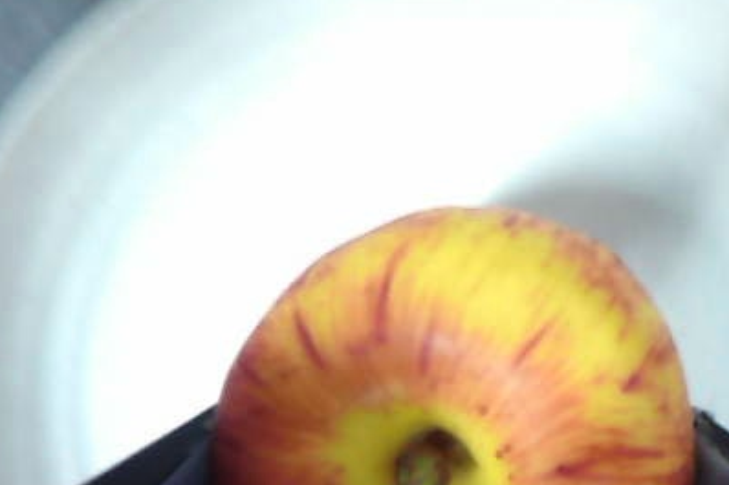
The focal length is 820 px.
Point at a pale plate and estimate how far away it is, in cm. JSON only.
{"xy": [345, 64], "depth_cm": 17.6}
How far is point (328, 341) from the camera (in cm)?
10.5
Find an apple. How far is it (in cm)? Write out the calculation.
Pixel: (455, 440)
Edge pixels: (213, 476), (692, 425)
Span in the image = sqrt((692 - 213)^2 + (476 - 425)^2) = 482 px
True span ≈ 6.4 cm
Depth = focal length * true span / span in the image = 820 * 6.4 / 482 = 10.9 cm
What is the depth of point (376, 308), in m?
0.10
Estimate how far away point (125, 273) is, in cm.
18.1
